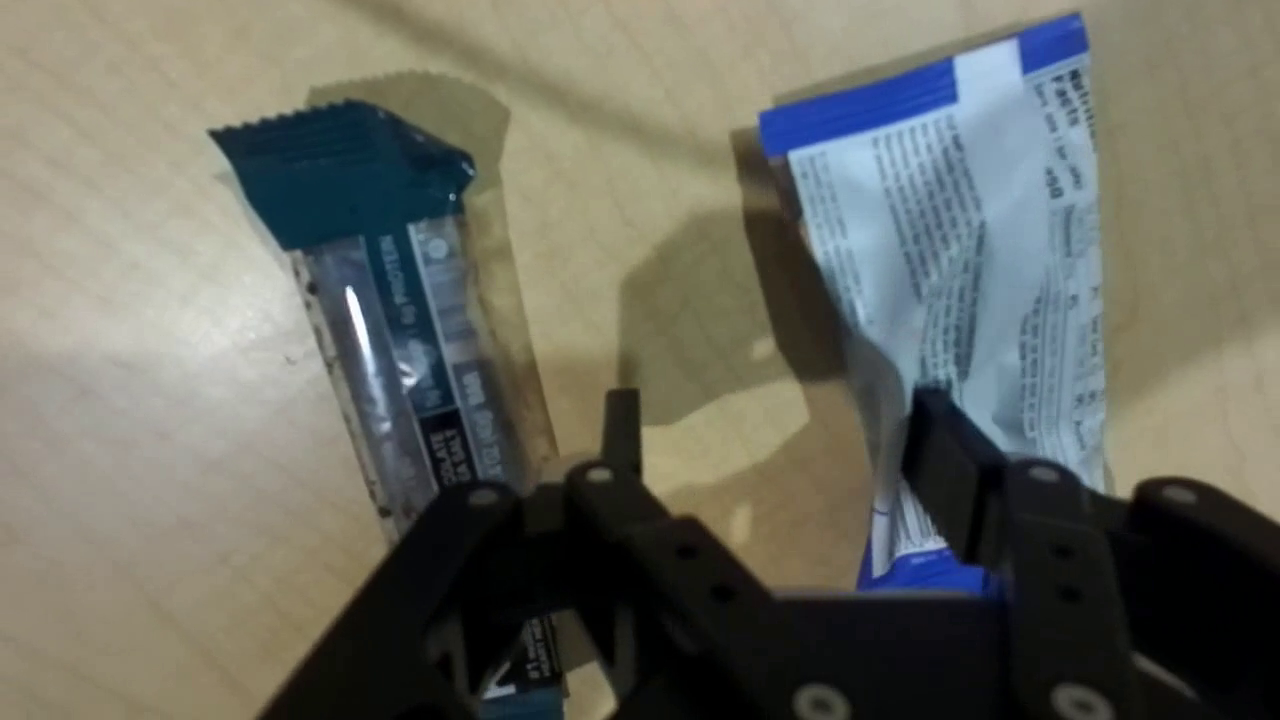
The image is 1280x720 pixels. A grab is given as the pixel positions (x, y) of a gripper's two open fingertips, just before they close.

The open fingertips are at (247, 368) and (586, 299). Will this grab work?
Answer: Yes

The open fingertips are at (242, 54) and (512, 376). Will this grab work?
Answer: No

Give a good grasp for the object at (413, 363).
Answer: [[286, 349], [535, 290]]

